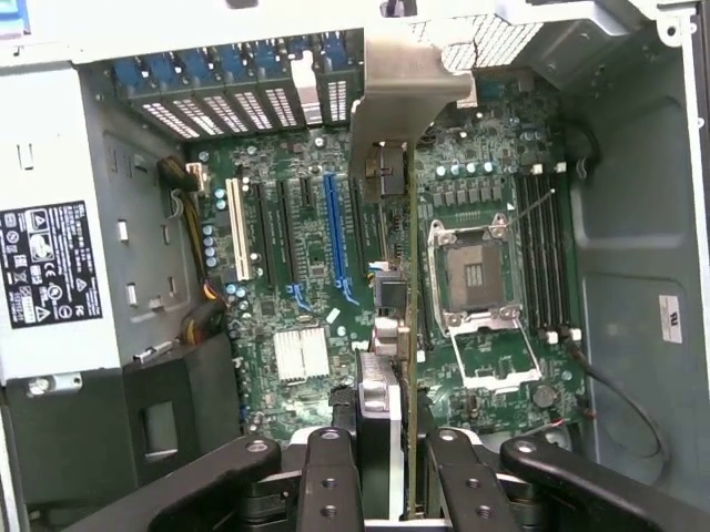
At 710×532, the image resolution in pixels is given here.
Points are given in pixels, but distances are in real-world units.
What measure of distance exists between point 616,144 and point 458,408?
24.1 centimetres

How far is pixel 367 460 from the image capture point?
119 millimetres

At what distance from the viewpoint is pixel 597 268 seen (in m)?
0.35

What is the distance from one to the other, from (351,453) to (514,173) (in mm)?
335

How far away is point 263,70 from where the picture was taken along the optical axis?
0.867 ft

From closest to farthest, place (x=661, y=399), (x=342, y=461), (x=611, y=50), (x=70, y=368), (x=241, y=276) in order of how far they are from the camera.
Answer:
(x=342, y=461)
(x=70, y=368)
(x=611, y=50)
(x=661, y=399)
(x=241, y=276)

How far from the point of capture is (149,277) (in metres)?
0.29

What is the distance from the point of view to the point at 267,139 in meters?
0.37

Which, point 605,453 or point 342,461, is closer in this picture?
point 342,461

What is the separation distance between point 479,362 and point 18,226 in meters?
0.34

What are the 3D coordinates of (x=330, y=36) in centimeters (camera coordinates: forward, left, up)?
(25.0, 1.4, 13.6)

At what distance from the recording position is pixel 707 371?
0.24 meters

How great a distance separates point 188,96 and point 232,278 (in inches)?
6.01

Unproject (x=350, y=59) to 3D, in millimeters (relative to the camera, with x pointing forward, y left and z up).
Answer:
(265, 2, 129)

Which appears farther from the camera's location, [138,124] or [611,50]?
[138,124]

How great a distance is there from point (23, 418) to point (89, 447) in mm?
39

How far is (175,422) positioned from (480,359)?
0.25 m

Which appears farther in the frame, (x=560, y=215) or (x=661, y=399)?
(x=560, y=215)

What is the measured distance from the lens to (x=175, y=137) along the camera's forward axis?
0.35 meters

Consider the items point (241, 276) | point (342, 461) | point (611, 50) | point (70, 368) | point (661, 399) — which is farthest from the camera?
point (241, 276)

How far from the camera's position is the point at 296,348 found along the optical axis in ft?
1.23

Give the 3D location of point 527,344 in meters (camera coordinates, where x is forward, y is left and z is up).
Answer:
(0.350, -0.140, -0.058)

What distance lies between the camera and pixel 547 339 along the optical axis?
373 millimetres
